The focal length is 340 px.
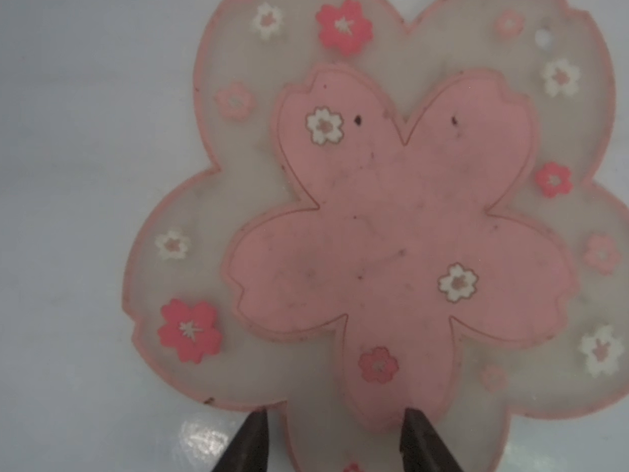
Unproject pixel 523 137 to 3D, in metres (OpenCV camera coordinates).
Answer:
(0.060, -0.026, 0.094)

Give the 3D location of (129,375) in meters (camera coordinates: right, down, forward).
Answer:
(-0.053, 0.038, 0.101)

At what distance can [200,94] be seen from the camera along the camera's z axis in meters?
0.099

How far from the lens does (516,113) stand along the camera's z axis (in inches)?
3.69

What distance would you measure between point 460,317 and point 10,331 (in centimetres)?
12.9

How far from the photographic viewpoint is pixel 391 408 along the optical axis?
0.096m

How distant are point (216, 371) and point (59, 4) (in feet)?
0.352

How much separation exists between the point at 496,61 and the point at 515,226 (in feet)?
0.146

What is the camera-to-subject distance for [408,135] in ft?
0.315

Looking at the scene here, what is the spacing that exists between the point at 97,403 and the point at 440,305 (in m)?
0.102

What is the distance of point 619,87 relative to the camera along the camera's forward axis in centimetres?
9.2

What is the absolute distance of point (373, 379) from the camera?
0.096 meters

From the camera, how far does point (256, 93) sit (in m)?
0.099

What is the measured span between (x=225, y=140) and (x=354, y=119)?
1.46 inches

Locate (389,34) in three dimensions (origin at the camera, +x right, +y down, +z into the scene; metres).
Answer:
(0.022, -0.054, 0.096)

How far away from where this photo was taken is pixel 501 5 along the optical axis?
94 mm

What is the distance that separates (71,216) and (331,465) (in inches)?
3.93

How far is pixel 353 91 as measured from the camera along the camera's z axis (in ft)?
0.318
